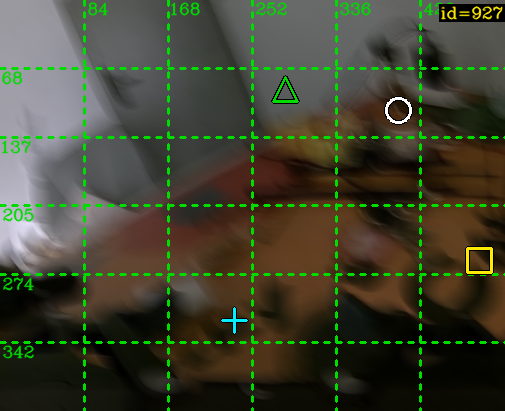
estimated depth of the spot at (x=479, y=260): 19cm
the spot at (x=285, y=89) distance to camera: 144cm
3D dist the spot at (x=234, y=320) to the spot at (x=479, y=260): 20cm
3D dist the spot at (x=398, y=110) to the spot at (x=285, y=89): 122cm
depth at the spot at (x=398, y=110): 31cm
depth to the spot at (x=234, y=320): 24cm
